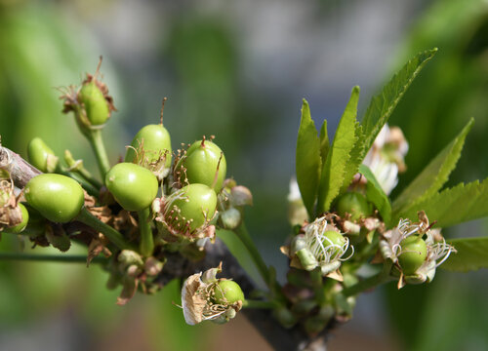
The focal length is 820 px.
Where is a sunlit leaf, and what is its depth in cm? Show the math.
Location: (307, 159)
Edges: (304, 98), (310, 217)
Span in pixels = sqrt((310 - 304)^2 + (217 - 98)^2) = 119 px
Physical span ≈ 1.9 cm
Distance from the camera = focal length * physical span / span in pixels = 820 * 1.9 / 119 = 13.1 cm
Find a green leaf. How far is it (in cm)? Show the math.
Location: (339, 154)
Edges: (322, 212), (358, 87)
Span in pixels = sqrt((358 - 322)^2 + (212 - 87)^2) = 130 px
Physical span ≈ 2.0 cm
Distance from the camera = focal length * physical span / span in pixels = 820 * 2.0 / 130 = 12.6 cm
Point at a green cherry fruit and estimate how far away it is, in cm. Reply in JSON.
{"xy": [55, 197], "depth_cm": 11.7}
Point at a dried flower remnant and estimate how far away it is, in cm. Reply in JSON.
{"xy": [400, 248], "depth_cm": 12.8}
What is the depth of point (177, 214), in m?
0.124
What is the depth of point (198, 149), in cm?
12.7
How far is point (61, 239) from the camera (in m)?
0.130
